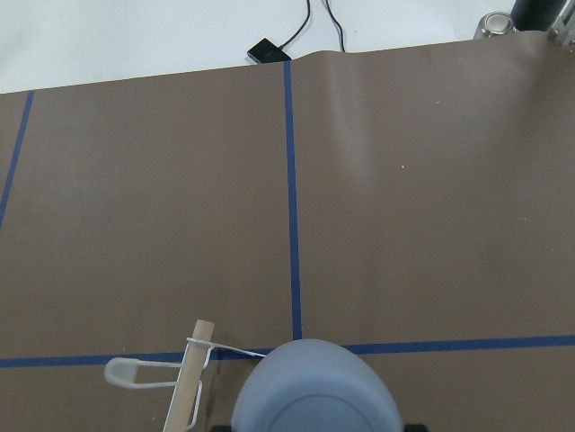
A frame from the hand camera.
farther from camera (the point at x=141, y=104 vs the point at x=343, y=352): point at x=141, y=104
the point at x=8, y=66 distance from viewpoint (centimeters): 78
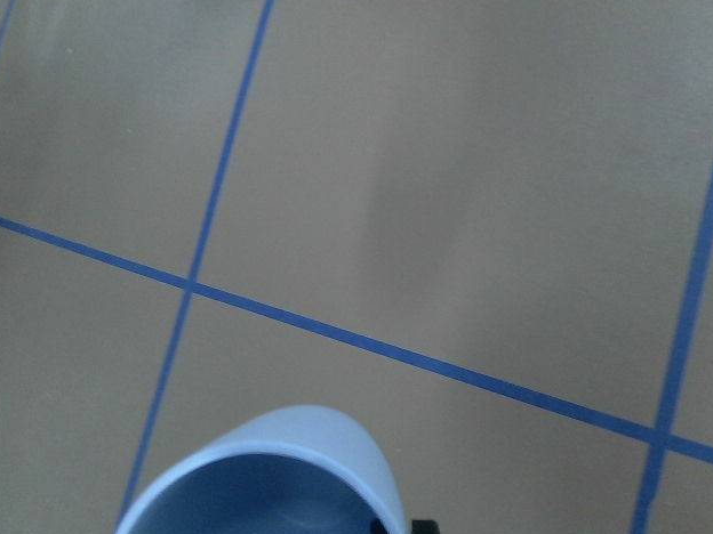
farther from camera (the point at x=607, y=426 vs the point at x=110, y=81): point at x=110, y=81
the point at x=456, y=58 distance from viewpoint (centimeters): 43
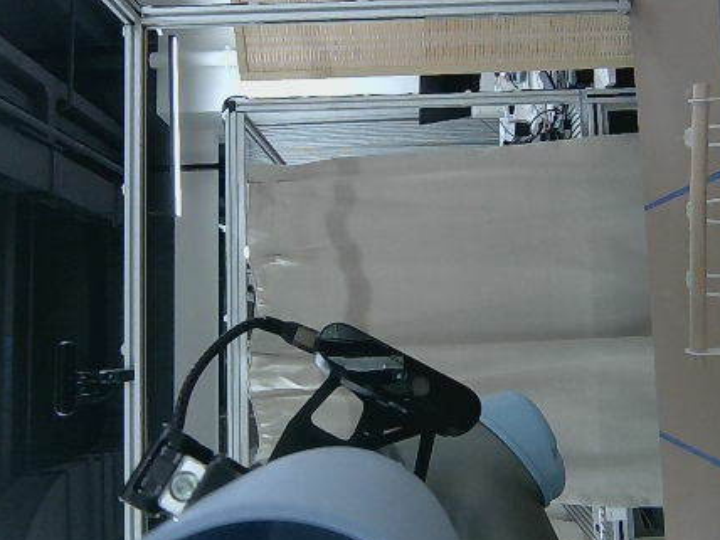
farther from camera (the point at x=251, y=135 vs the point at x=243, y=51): point at x=251, y=135
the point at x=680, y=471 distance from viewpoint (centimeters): 124
